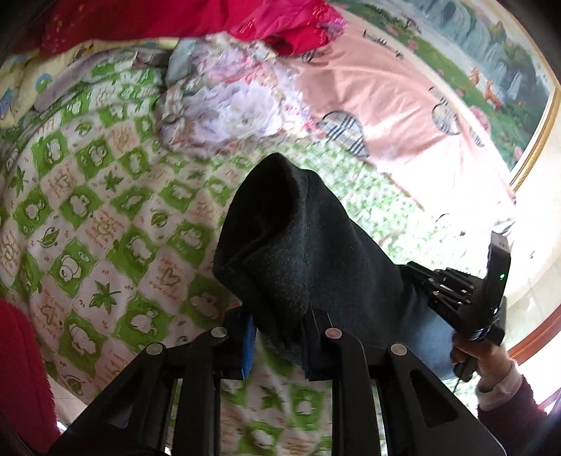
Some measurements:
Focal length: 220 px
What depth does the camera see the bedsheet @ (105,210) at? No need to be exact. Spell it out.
seventeen centimetres

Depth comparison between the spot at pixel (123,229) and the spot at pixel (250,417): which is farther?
the spot at pixel (123,229)

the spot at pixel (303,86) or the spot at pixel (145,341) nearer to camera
the spot at pixel (145,341)

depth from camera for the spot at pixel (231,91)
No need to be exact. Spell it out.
thirty centimetres

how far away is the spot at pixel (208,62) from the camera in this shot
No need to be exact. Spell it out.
twenty-six centimetres

